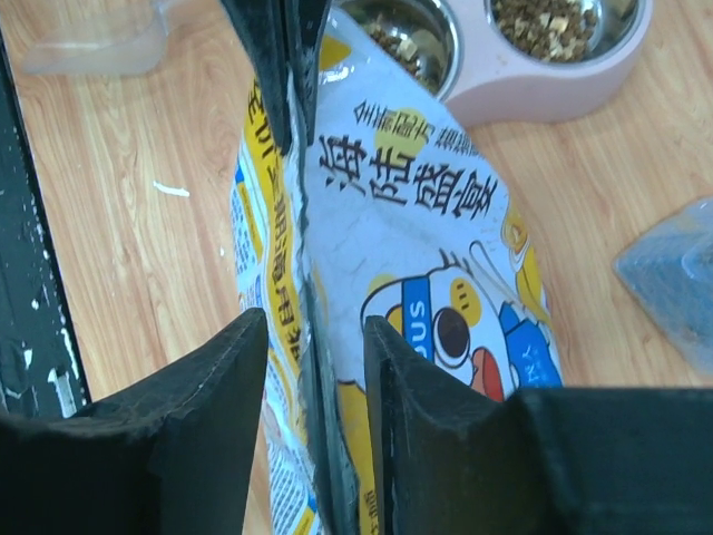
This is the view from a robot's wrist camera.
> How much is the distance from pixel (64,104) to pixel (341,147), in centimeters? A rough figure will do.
My estimate is 35 centimeters.
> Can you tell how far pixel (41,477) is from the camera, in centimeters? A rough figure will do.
I'd estimate 4 centimeters.
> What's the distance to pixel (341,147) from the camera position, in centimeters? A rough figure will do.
19 centimeters from the camera.
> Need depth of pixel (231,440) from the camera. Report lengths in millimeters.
100 millimeters or so.
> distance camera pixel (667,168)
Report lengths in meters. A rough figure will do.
The depth is 0.41 meters.
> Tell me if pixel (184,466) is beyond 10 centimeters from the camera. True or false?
false
